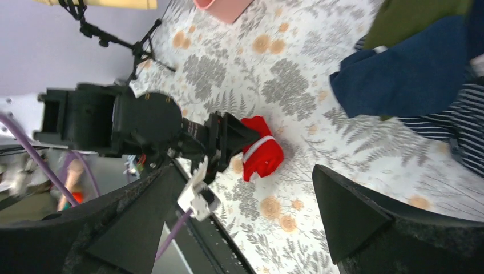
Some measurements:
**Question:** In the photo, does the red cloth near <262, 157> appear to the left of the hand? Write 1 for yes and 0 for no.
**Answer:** 0

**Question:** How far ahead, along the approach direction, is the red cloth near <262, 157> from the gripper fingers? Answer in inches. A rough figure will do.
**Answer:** 6

